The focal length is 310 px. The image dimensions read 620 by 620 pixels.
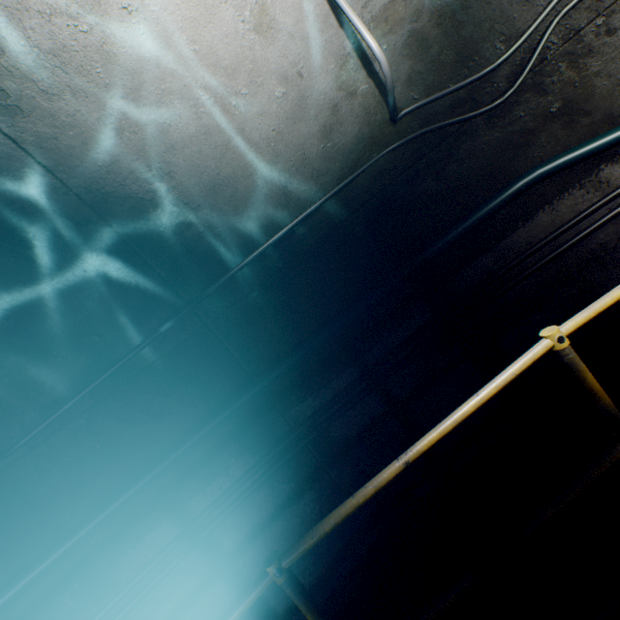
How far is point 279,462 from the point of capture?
2.38 metres

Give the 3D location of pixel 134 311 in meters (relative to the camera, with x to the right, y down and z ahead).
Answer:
(-1.22, 0.01, 2.16)

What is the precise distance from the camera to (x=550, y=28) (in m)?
2.07

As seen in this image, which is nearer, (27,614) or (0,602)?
(0,602)

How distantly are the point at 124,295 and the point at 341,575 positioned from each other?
8.85 feet

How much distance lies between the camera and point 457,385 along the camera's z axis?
8.56 feet

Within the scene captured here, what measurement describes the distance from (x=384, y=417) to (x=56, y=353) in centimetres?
240

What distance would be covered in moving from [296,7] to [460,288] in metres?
2.18

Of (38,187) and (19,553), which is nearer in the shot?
(38,187)

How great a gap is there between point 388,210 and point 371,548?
273 cm

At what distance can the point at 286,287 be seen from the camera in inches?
96.3

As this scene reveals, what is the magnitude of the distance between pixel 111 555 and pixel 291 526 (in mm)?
1231

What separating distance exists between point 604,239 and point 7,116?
3.90 metres

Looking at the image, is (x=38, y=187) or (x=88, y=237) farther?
(x=88, y=237)

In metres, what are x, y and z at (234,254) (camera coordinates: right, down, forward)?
(-0.56, -0.41, 2.31)

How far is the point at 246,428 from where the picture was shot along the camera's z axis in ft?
7.96

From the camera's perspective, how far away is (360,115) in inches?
86.7

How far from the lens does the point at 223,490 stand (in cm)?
232

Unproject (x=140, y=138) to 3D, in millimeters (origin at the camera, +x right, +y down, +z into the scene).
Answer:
(-980, -997, 1798)

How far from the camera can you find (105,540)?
81.9 inches

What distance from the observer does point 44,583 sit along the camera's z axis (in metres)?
1.94
